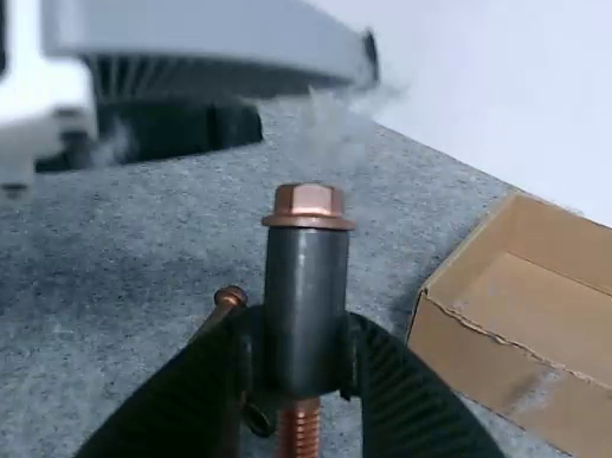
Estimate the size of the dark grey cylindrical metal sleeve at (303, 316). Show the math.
Real span ≈ 3.4 cm
Endpoints: (300, 398), (308, 228)
Span in pixels = √((308 - 300)² + (398 - 228)²) = 170 px
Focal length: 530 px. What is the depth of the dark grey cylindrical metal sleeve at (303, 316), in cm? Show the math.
Depth = focal length × real span / span in pixels = 530 × 3.4 / 170 = 10.6 cm
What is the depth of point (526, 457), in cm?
25.5
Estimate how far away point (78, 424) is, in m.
0.240
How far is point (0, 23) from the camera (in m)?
0.090
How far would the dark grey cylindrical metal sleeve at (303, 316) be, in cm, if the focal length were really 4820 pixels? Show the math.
Depth = focal length × real span / span in pixels = 4820 × 3.4 / 170 = 96.4 cm
